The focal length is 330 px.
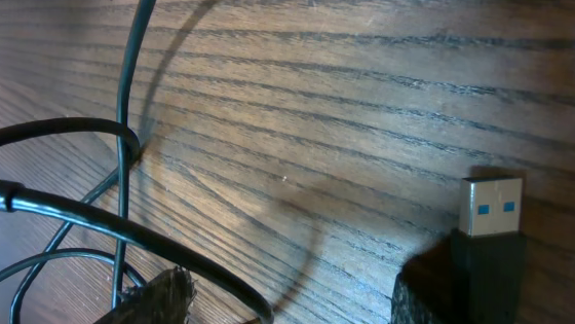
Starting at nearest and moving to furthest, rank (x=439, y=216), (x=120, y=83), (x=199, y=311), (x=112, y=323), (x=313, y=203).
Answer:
(x=112, y=323) → (x=439, y=216) → (x=313, y=203) → (x=120, y=83) → (x=199, y=311)

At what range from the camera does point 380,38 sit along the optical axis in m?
0.08

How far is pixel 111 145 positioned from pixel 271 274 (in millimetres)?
99

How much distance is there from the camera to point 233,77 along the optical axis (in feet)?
0.36

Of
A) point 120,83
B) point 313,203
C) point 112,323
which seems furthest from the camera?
point 120,83

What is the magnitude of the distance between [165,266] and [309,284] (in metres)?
0.08

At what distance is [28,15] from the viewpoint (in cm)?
17.1

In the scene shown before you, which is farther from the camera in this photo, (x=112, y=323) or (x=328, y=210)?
(x=328, y=210)

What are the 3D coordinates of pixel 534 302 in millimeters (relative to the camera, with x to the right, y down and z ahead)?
(59, 34, 77)

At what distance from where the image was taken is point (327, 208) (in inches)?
4.04

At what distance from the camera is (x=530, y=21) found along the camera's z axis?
0.217 feet

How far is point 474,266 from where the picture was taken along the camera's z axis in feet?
0.24

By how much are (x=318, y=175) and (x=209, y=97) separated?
0.158ft

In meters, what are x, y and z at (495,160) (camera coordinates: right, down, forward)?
(0.048, 0.000, 0.075)

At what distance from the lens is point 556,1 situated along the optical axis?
2.50 inches

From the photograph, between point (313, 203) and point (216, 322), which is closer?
point (313, 203)

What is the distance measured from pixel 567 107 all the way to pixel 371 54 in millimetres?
43

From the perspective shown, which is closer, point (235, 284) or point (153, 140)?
point (235, 284)

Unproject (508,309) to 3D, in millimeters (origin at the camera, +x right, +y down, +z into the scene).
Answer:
(51, 34, 75)

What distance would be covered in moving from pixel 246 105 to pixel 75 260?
0.594ft

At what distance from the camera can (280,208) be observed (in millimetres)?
112

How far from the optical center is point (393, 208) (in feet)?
0.30

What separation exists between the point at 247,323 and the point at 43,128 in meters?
0.10
